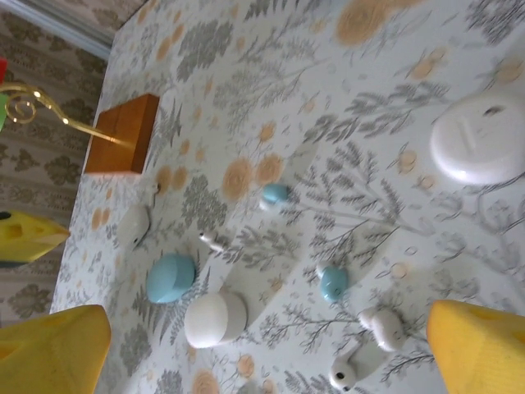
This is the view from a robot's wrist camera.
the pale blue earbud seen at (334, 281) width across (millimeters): 19
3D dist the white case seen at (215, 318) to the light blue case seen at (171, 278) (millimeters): 73
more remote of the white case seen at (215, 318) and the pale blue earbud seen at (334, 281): white case
